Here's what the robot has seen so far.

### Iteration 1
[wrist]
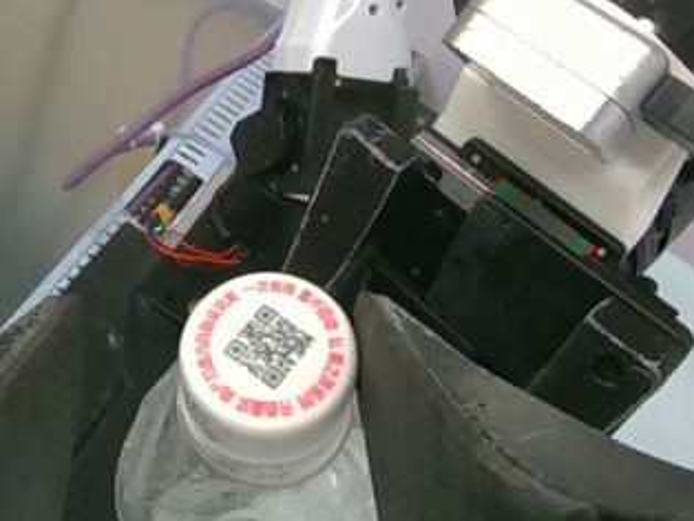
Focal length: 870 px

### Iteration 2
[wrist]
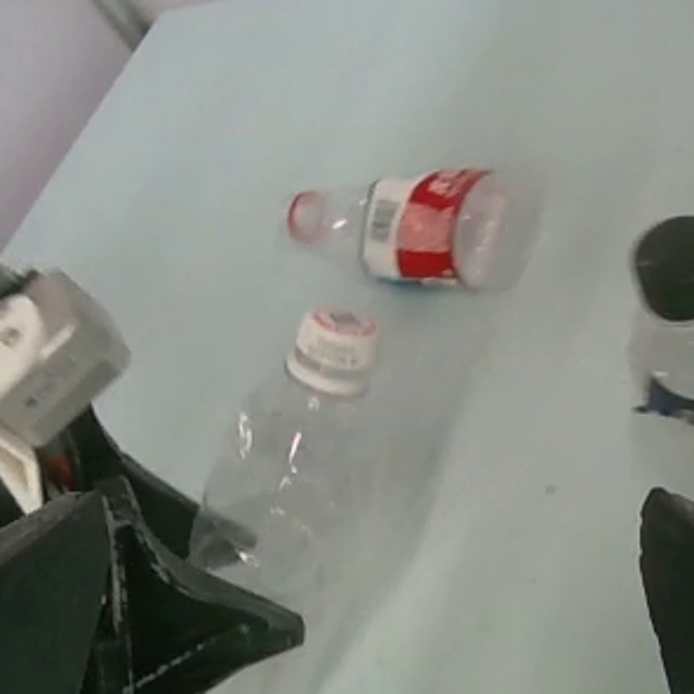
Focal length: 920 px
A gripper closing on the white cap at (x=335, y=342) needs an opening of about 2.9 cm.
